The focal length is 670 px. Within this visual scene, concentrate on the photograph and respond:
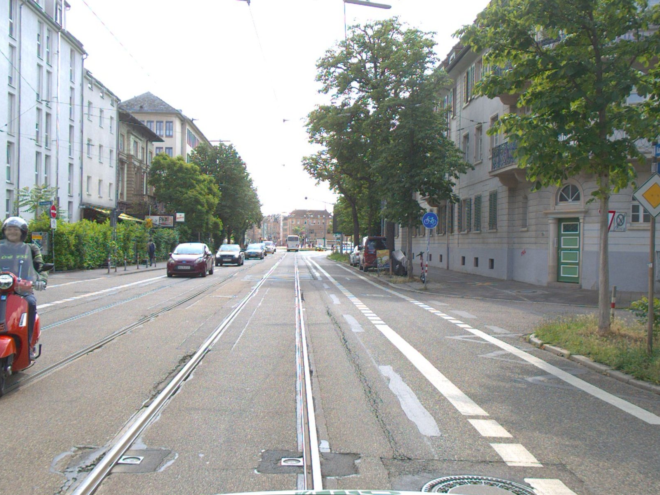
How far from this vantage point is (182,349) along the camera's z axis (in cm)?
953

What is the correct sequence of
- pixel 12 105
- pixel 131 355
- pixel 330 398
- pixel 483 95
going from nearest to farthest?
pixel 330 398, pixel 131 355, pixel 483 95, pixel 12 105

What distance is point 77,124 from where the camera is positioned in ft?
164

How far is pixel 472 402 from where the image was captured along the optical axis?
6.50 metres

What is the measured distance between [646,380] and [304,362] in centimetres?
417

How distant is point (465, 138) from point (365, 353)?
28808mm

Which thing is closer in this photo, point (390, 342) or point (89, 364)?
point (89, 364)

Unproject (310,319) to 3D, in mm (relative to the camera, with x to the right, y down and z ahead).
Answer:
(-405, 1400, 13626)

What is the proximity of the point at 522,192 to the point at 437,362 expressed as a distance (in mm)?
20448

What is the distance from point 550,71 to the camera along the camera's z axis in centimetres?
1143

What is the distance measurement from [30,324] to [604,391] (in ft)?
20.4

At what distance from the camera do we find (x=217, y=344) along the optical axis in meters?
10.1

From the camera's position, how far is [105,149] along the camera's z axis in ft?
189

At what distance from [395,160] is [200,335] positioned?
2082 centimetres

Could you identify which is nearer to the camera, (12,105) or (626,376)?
(626,376)

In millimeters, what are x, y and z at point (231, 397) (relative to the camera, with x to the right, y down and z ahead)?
(-976, 1423, 6596)

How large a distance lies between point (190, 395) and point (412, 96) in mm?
24384

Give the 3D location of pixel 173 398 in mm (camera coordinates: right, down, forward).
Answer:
(-1555, 1434, 6597)

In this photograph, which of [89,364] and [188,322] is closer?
[89,364]

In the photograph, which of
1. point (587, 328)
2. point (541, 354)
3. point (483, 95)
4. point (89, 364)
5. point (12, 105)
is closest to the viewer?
point (89, 364)

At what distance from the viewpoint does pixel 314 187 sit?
53977 millimetres

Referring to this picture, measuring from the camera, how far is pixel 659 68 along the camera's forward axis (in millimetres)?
10731

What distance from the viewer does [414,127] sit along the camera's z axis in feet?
89.7
